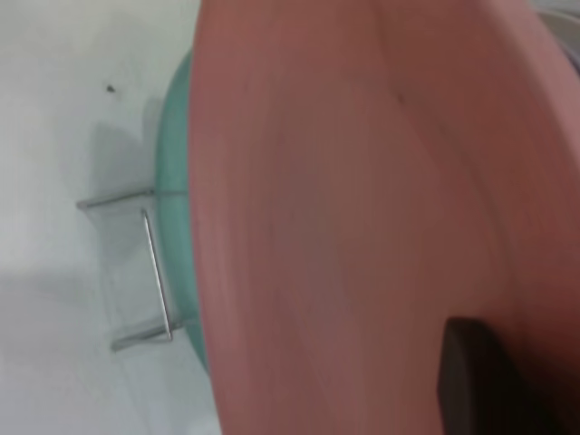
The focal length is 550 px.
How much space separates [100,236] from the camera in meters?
0.330

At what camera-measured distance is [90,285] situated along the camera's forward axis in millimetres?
325

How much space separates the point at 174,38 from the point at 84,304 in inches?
7.14

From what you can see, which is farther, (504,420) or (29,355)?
(29,355)

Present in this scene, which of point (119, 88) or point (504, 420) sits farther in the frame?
point (119, 88)

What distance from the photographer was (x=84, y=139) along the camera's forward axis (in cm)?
33.2

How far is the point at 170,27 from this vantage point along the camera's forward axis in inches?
14.47

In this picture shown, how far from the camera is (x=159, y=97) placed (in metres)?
0.358

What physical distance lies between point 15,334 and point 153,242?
9.1 centimetres

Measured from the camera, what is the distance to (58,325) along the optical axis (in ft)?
1.030

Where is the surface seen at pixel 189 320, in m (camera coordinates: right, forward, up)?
(-0.057, 0.331, -0.059)

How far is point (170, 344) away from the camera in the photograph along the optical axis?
345 mm

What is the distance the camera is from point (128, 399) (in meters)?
0.329

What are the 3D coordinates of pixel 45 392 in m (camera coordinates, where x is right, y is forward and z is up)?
(-0.132, 0.307, -0.094)

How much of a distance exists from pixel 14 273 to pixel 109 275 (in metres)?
0.050

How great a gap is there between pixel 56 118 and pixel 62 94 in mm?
15

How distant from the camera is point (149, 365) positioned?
0.337 meters

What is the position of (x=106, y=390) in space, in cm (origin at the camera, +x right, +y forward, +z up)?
(-10.4, 32.3, -9.8)

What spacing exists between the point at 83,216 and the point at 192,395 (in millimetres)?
130

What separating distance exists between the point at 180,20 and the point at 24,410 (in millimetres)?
257

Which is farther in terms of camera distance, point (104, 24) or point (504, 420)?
point (104, 24)
